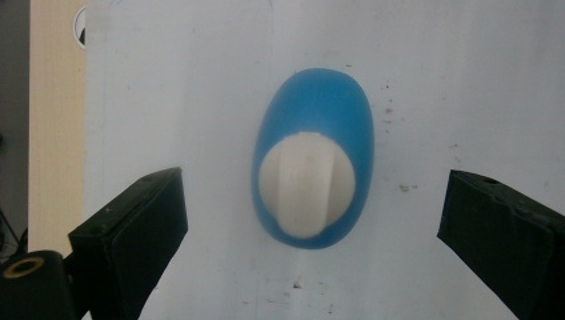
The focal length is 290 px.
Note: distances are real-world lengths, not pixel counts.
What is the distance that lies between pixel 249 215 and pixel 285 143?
209 mm

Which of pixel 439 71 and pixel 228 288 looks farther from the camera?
pixel 228 288

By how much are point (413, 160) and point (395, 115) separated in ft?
0.151

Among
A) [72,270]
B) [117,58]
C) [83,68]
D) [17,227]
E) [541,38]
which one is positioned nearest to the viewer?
[72,270]

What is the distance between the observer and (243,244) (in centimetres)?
29.8

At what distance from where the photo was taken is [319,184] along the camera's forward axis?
88mm

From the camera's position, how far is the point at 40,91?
1.117 feet

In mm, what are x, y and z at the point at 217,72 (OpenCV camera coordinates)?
(-65, -88, 291)

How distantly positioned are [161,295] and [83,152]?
0.186 m

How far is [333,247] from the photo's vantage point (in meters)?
0.285

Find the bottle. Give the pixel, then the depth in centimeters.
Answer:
(320, 112), 11.3 centimeters

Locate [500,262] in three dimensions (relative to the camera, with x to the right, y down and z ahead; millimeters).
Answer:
(55, 26, 72)

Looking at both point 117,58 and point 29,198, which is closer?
point 117,58

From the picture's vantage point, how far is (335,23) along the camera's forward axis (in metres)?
0.273

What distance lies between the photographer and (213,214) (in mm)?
300

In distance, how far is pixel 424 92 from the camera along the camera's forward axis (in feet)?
0.874

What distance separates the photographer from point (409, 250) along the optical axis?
27.6cm

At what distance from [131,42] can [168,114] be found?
0.086m
